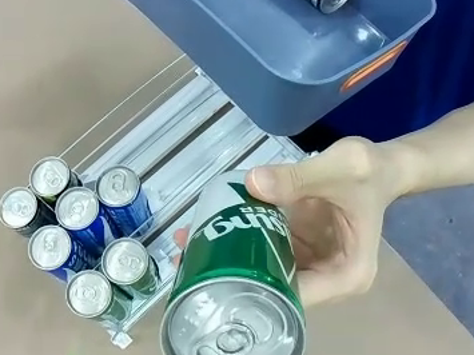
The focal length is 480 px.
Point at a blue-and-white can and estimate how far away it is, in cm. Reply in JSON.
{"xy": [80, 215], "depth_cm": 52.9}
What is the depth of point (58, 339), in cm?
63.5
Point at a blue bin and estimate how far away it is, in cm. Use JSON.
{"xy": [289, 60], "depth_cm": 43.8}
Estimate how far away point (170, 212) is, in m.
0.67
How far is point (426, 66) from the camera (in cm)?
52.9
